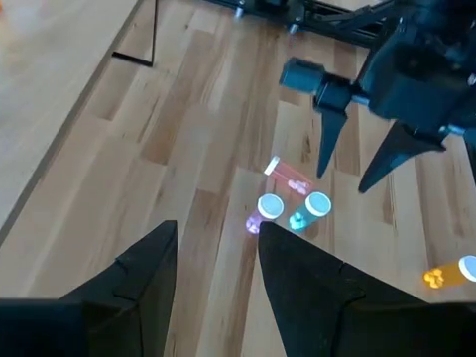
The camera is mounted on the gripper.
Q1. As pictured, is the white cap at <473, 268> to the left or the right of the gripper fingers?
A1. Right

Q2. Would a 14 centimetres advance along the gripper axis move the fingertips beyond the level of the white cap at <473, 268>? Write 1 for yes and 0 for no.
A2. 0

